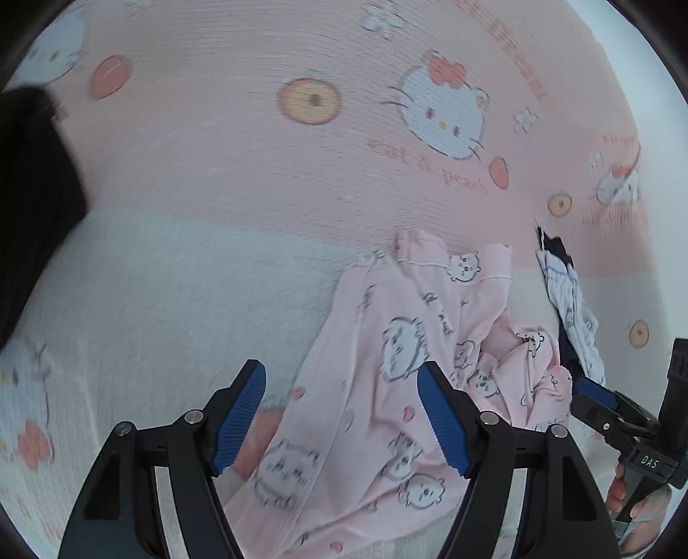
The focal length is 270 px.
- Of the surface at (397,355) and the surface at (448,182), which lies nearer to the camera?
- Going with the surface at (397,355).
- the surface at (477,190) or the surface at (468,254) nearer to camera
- The closer one is the surface at (468,254).
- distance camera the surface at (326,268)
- About 198 mm.
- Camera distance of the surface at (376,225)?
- 231 mm from the camera.
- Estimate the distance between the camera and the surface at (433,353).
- 171 mm.
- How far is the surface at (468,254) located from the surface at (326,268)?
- About 148 mm, straight-line.
